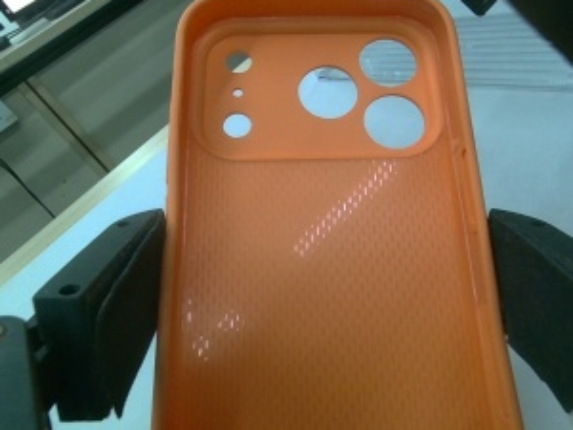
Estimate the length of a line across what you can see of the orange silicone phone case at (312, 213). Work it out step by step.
True size ≈ 6.8 cm
Edges: (167, 213), (484, 213)
Size in pixels = 484 − 167 = 317 px
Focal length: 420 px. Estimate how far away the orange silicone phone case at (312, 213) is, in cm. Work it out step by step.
Depth = focal length × true size / size in pixels = 420 × 6.8 / 317 = 9.0 cm
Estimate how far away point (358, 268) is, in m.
0.09
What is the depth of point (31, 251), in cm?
43.2
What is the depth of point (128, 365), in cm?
7.3
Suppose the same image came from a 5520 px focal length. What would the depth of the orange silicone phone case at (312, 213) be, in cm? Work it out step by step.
Depth = focal length × true size / size in pixels = 5520 × 6.8 / 317 = 118.4 cm
